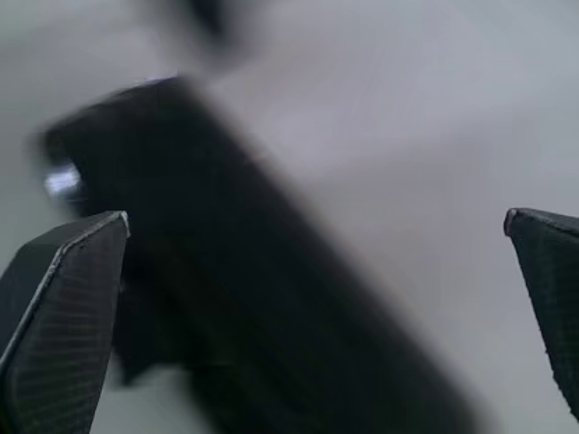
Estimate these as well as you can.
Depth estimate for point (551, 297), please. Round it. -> Around 4 inches.
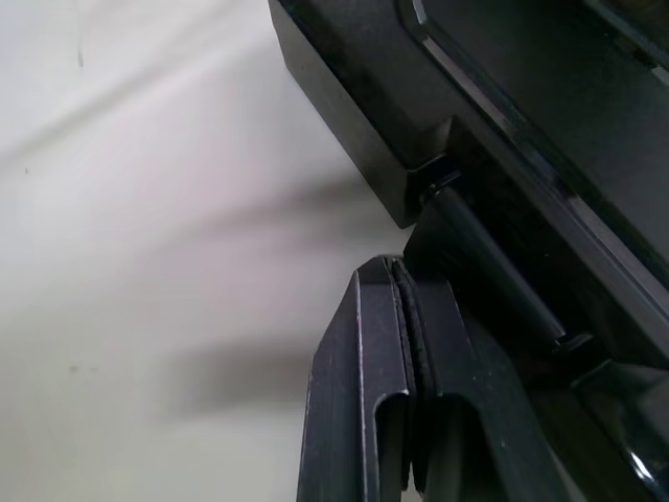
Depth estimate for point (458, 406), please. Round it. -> Around 2 inches.
